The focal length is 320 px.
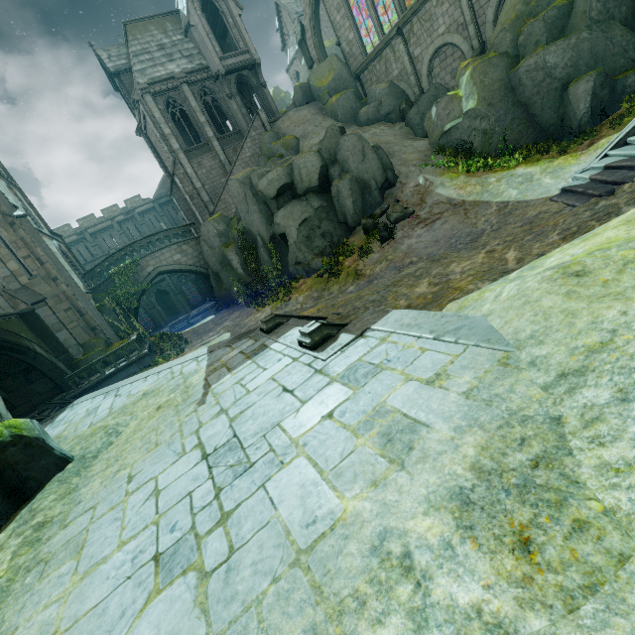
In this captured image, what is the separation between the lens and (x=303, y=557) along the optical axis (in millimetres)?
2658

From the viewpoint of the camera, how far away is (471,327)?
4.44 m

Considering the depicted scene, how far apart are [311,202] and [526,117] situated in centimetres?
1163

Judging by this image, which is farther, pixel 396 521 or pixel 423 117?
pixel 423 117

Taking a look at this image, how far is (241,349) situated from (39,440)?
4705mm

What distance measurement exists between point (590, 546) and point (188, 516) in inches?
151

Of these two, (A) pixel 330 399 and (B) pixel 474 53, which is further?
(B) pixel 474 53

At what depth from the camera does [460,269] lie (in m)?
9.24

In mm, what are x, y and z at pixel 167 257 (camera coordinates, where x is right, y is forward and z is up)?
(-11969, 25281, 4780)

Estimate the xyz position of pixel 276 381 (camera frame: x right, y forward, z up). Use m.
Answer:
(-0.78, 6.00, -1.21)

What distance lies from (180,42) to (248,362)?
34.5 meters

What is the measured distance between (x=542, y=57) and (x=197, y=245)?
78.3 ft

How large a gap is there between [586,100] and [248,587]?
19.4 meters

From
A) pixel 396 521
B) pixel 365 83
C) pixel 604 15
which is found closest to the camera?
pixel 396 521

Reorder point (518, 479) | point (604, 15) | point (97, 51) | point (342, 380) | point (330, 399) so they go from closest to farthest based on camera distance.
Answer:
point (518, 479)
point (330, 399)
point (342, 380)
point (604, 15)
point (97, 51)

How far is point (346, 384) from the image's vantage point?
187 inches

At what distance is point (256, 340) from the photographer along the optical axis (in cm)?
915

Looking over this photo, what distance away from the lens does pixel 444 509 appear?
8.09ft

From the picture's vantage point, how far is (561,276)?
404 centimetres

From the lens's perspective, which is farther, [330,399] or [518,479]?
[330,399]

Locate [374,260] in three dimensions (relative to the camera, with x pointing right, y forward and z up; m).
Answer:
(2.84, 15.80, 2.84)

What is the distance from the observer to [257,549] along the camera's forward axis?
9.65 ft

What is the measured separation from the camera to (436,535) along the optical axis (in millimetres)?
2322
